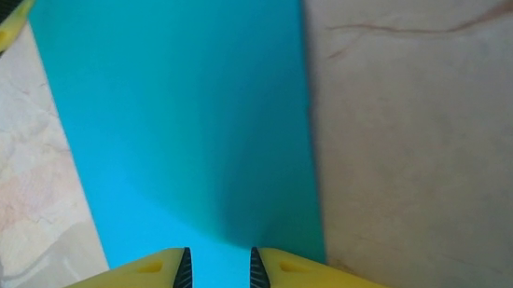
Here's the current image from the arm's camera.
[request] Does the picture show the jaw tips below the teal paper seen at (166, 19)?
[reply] Yes.
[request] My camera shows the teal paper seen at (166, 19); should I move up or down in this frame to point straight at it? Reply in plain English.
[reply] Looks like up.
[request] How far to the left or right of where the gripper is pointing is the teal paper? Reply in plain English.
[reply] It's 0.013 m left.
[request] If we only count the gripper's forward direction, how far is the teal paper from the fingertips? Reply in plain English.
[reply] Approx. 0.020 m.
